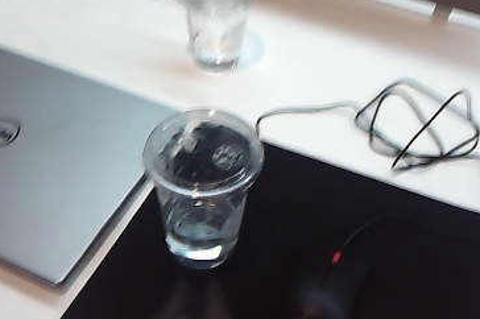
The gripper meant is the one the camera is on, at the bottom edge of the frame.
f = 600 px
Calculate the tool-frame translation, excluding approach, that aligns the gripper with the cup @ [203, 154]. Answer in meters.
0.040 meters to the left, 0.226 meters down.
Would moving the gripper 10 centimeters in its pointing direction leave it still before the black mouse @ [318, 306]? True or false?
True.
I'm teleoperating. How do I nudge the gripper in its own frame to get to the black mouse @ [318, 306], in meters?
0.053 meters to the right, 0.331 meters down, 0.254 meters forward.
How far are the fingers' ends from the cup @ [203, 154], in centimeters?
38.9 centimeters.
